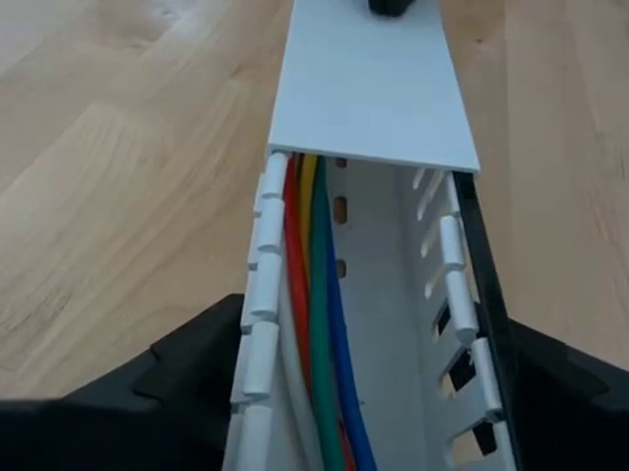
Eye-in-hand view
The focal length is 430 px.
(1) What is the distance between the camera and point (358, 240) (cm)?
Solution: 13.6
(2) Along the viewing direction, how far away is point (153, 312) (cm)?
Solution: 11.8
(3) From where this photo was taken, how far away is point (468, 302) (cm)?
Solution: 8.1
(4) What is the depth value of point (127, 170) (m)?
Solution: 0.149
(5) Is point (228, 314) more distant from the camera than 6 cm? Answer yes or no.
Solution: Yes.
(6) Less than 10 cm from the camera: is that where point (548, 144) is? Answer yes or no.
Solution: No.
